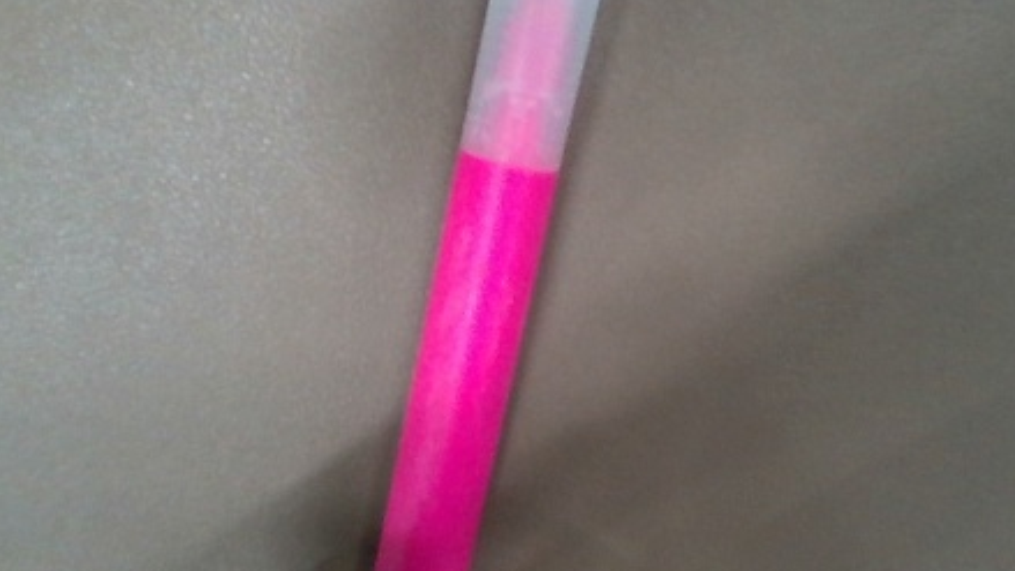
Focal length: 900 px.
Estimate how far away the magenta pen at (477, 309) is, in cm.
14.5
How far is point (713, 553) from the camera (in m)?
0.160
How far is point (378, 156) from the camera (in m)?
0.141
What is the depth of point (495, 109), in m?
0.132
